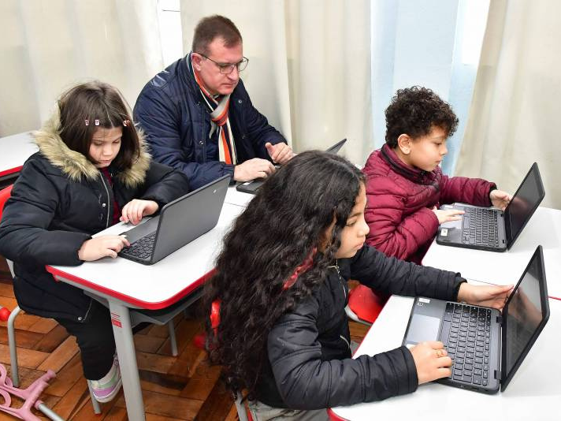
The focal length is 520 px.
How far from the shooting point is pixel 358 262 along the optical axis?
1.34 m

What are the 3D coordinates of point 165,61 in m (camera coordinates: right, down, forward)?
(-0.60, -0.78, 2.76)

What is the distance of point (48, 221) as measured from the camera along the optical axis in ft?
5.13

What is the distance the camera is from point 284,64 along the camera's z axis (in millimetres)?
2402

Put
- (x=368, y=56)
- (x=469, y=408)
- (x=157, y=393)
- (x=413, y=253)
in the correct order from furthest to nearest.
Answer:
1. (x=368, y=56)
2. (x=157, y=393)
3. (x=413, y=253)
4. (x=469, y=408)

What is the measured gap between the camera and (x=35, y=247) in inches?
56.9

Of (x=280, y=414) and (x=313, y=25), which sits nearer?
(x=280, y=414)

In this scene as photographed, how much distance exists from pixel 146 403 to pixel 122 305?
67cm

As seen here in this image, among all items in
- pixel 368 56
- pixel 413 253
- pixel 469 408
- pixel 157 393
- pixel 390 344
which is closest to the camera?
pixel 469 408

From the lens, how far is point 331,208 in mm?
1035

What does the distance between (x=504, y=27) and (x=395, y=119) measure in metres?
0.71

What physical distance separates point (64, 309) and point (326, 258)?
38.8 inches

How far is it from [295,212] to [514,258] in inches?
31.7

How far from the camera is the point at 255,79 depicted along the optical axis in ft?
8.37

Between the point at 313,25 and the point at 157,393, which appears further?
the point at 313,25

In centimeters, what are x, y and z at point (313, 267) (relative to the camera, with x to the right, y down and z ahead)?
(7, 12, 107)

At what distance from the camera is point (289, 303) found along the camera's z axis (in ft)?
3.33

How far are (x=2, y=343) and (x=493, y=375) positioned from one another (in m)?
2.02

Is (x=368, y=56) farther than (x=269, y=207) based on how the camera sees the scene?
Yes

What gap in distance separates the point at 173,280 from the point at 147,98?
1.05 meters

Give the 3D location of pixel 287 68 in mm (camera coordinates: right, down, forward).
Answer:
(31, -659, 2439)

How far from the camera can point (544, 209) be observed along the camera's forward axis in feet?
5.82

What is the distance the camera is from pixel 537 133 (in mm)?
2161
